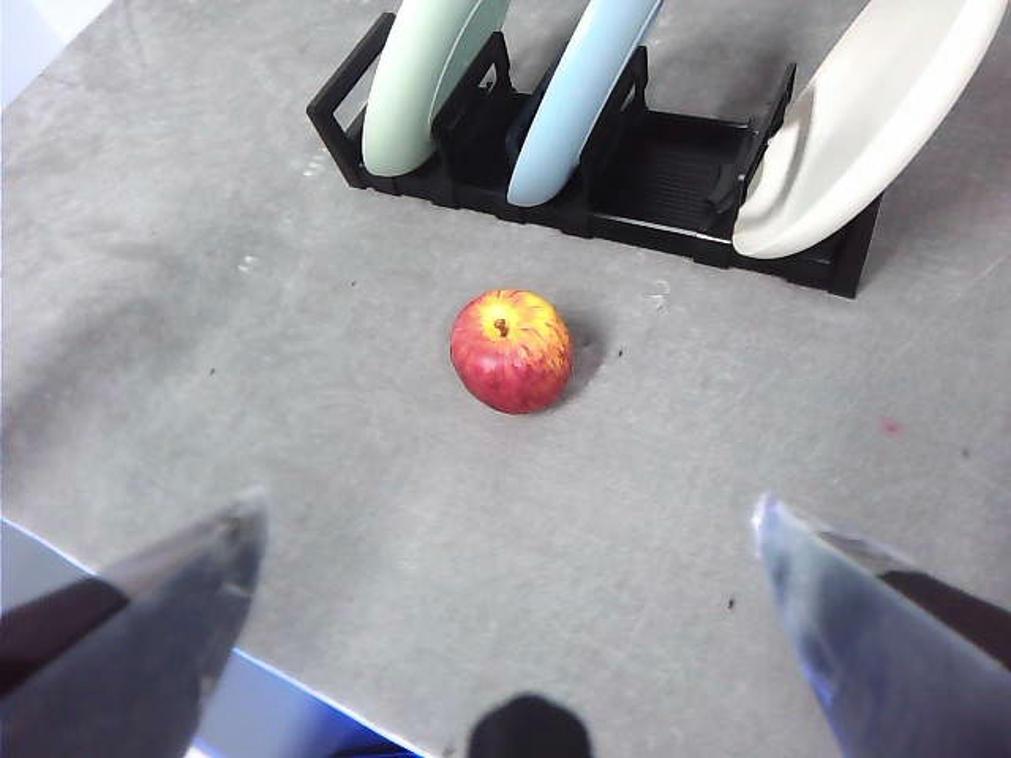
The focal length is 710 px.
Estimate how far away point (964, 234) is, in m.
0.444
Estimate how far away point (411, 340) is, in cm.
50.0
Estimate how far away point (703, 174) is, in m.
0.509
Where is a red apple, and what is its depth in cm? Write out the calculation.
Location: (511, 343)
Edges: (451, 351), (572, 351)
Size in pixels = 572 - 451 = 121 px
Physical size: about 7.2 cm
Depth = focal length * physical size / size in pixels = 710 * 7.2 / 121 = 42.2 cm
